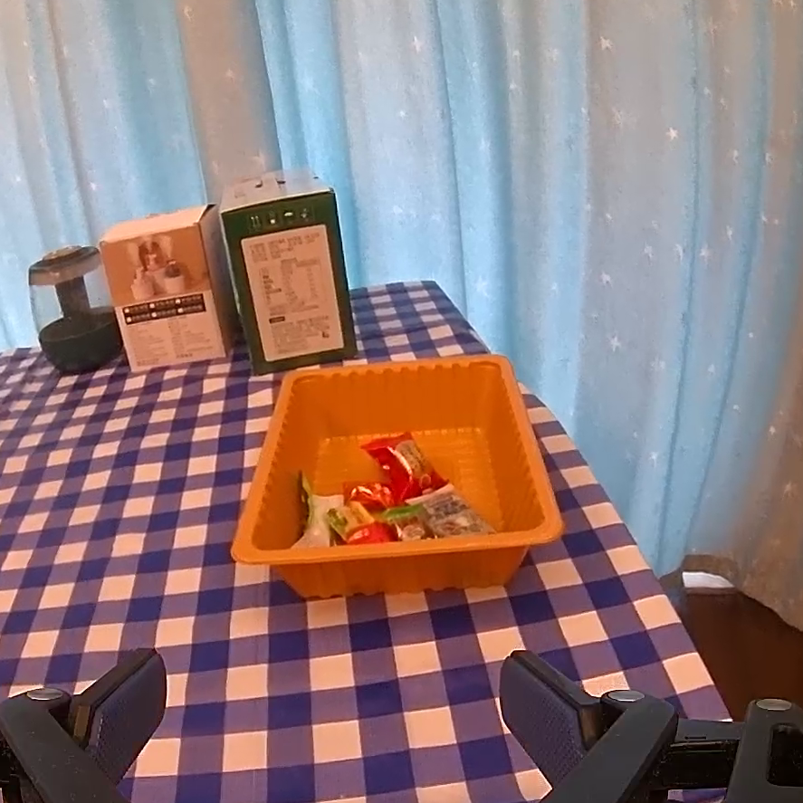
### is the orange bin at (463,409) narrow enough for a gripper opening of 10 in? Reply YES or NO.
YES

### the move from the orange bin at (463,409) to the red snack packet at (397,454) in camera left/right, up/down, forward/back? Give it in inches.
left: 2.8, down: 1.9, back: 3.1

